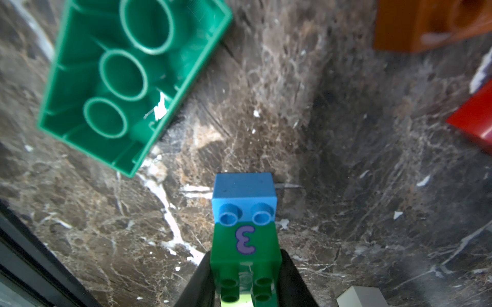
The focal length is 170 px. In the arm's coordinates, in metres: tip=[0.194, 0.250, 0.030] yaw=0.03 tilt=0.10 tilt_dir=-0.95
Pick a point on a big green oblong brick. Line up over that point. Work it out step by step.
Big green oblong brick: pixel (127, 79)
Spot straight below the gripper: (244, 256)
Offset right in the picture ≈ -0.037 m
Offset up in the picture ≈ 0.084 m
Picture right, in the arm's axes = (cos(yaw), sin(yaw)) = (cos(0.03), sin(0.03)) = (1.000, 0.030)
Picture up, in the arm's axes = (-sin(yaw), cos(yaw)) = (-0.030, 1.000)
Move = offset right × picture right + offset up × picture up = -0.037 × (1.000, 0.030) + 0.084 × (-0.030, 1.000) = (-0.040, 0.083) m
Goal = tip + move = (0.194, 0.250) + (-0.040, 0.083) = (0.154, 0.333) m
Length of the move = √((-0.040)² + 0.083²) = 0.092 m
Lined up before the move (within 0.02 m)? 0.092 ≥ 0.02, so no
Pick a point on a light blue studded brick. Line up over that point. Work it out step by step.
Light blue studded brick: pixel (243, 189)
Spot straight below the gripper: (244, 256)
Offset right in the picture ≈ 0.000 m
Offset up in the picture ≈ 0.035 m
Picture right, in the arm's axes = (cos(yaw), sin(yaw)) = (cos(0.03), sin(0.03)) = (1.000, 0.030)
Picture up, in the arm's axes = (-sin(yaw), cos(yaw)) = (-0.030, 1.000)
Move = offset right × picture right + offset up × picture up = 0.000 × (1.000, 0.030) + 0.035 × (-0.030, 1.000) = (-0.001, 0.035) m
Goal = tip + move = (0.194, 0.250) + (-0.001, 0.035) = (0.193, 0.285) m
Length of the move = √((-0.001)² + 0.035²) = 0.035 m
Lined up before the move (within 0.02 m)? 0.035 ≥ 0.02, so no
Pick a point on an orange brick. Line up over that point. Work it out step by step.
Orange brick: pixel (415, 27)
Spot straight below the gripper: (244, 256)
Offset right in the picture ≈ 0.050 m
Offset up in the picture ≈ 0.098 m
Picture right, in the arm's axes = (cos(yaw), sin(yaw)) = (cos(0.03), sin(0.03)) = (1.000, 0.030)
Picture up, in the arm's axes = (-sin(yaw), cos(yaw)) = (-0.030, 1.000)
Move = offset right × picture right + offset up × picture up = 0.050 × (1.000, 0.030) + 0.098 × (-0.030, 1.000) = (0.047, 0.100) m
Goal = tip + move = (0.194, 0.250) + (0.047, 0.100) = (0.241, 0.350) m
Length of the move = √(0.047² + 0.100²) = 0.110 m
Lined up before the move (within 0.02 m)? 0.110 ≥ 0.02, so no
